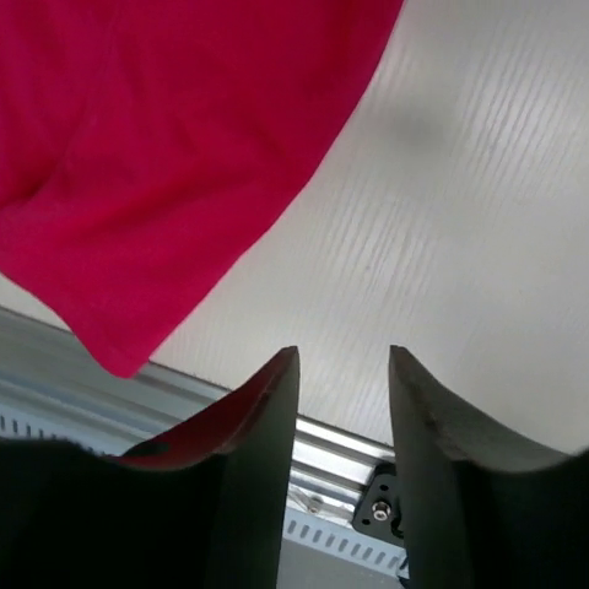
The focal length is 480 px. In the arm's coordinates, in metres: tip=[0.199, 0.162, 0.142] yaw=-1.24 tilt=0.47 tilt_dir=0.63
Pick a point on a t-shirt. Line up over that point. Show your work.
T-shirt: pixel (138, 161)
Going straight down, the gripper lands at: (378, 234)
Error right in the image ≈ -0.133 m
Error up in the image ≈ 0.038 m
Image right, in the arm's axes = (cos(yaw), sin(yaw)) = (cos(-1.24), sin(-1.24)) = (0.325, -0.946)
Image up, in the arm's axes = (-sin(yaw), cos(yaw)) = (0.946, 0.325)
Move = error right × image right + error up × image up = -0.133 × (0.325, -0.946) + 0.038 × (0.946, 0.325) = (-0.007, 0.138) m
Goal = tip + move = (0.199, 0.162) + (-0.007, 0.138) = (0.192, 0.300) m
Distance to move = √((-0.007)² + 0.138²) = 0.138 m
Lined up before the move (within 0.02 m)? 0.138 ≥ 0.02, so no
